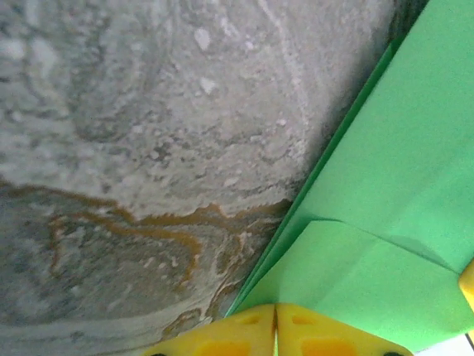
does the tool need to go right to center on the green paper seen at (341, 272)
Yes

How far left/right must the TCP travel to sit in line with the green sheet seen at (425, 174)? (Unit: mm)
41 millimeters right

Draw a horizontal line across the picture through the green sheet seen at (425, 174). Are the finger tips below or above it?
Below

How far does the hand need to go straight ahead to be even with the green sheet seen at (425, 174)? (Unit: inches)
~0.5 inches

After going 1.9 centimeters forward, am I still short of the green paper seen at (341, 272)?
No

